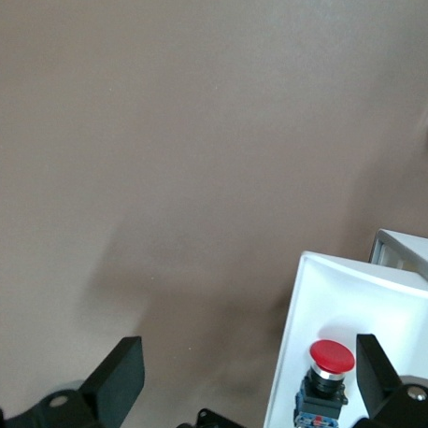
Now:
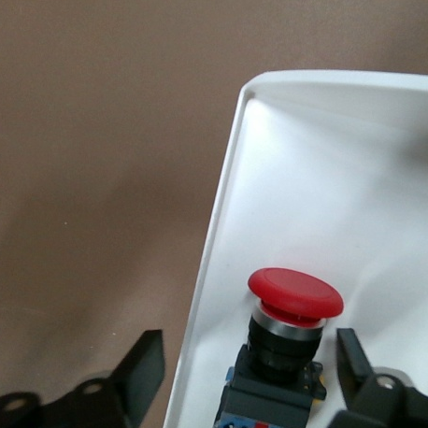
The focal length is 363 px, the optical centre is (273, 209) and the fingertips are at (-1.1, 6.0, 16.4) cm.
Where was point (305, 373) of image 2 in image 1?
[337, 391]
